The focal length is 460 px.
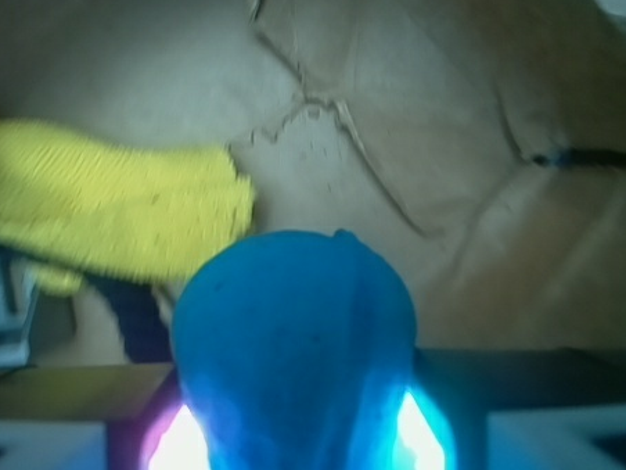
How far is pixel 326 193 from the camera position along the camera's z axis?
7.94 inches

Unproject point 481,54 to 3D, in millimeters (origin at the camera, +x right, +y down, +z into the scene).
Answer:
(68, -73, 187)

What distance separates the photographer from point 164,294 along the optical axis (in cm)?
19.1

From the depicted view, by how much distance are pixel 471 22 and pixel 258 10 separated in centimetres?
8.5

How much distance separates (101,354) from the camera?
0.194 m

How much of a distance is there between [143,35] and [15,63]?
52 millimetres

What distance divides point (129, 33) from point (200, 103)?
0.040 m

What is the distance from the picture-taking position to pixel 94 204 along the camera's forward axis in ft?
0.482

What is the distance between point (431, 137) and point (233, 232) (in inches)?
3.71

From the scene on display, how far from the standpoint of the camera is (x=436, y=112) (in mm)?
195

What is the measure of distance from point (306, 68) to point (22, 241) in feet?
0.415

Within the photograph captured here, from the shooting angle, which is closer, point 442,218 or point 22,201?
point 22,201

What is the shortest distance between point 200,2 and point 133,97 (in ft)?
0.158

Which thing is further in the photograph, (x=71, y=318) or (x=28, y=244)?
(x=71, y=318)

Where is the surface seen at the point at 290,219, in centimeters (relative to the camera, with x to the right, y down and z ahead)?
(-1.0, -0.7, 20.3)

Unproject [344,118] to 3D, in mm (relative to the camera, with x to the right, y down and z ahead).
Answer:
(13, -49, 194)

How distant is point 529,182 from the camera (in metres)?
0.192

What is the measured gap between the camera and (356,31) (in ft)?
0.610

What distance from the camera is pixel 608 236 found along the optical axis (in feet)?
0.469

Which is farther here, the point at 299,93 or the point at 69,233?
the point at 299,93

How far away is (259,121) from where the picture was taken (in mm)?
196
